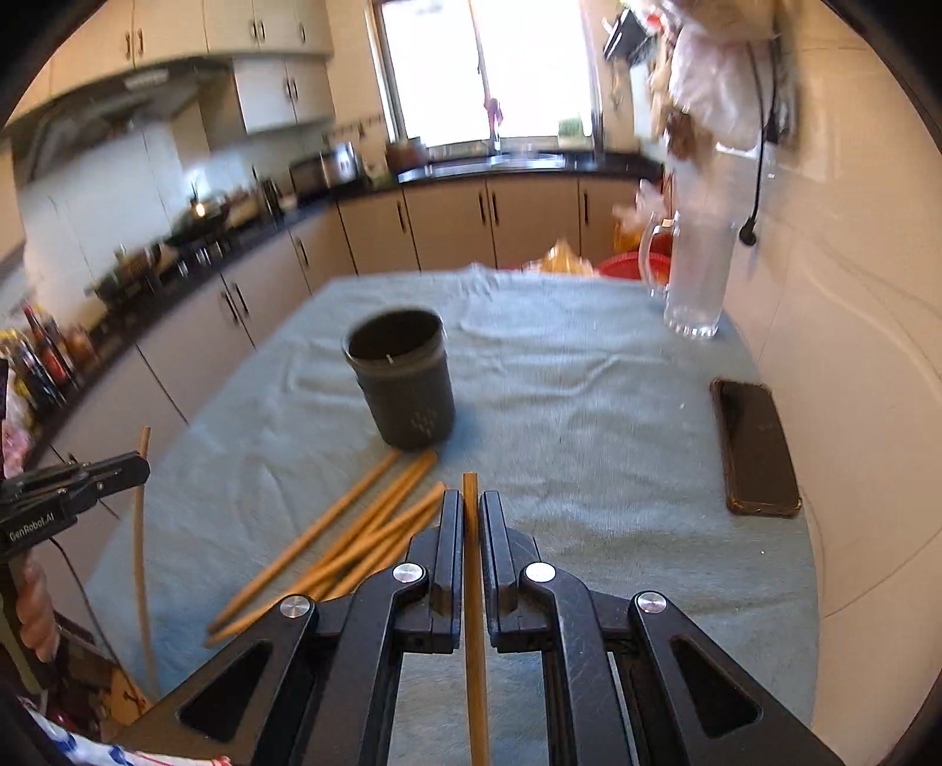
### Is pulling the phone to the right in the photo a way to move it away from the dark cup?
yes

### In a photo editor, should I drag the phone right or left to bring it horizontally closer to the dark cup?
left

